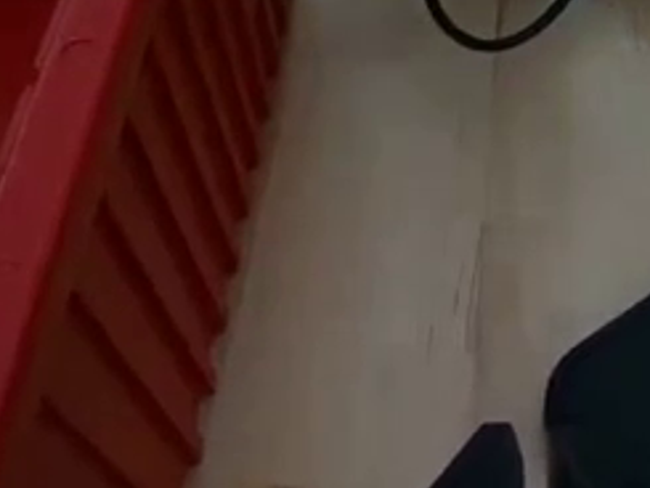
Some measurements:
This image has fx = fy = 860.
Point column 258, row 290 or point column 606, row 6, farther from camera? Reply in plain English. Checking point column 258, row 290 against point column 606, row 6, the farther from the camera turns out to be point column 606, row 6.
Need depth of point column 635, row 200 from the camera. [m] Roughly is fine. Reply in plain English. Point column 635, row 200 sits 0.40 metres from the camera.
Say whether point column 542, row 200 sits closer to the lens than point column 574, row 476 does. No
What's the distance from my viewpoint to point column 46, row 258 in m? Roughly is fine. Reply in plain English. The range from the camera to point column 46, row 258 is 0.19 metres.
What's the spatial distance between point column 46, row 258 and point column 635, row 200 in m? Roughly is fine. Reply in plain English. The distance of point column 46, row 258 from point column 635, row 200 is about 0.29 metres.
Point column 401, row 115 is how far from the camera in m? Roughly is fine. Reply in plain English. The camera is separated from point column 401, row 115 by 0.46 metres.
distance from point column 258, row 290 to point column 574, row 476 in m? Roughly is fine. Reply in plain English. Going straight from point column 258, row 290 to point column 574, row 476 covers 0.32 metres.
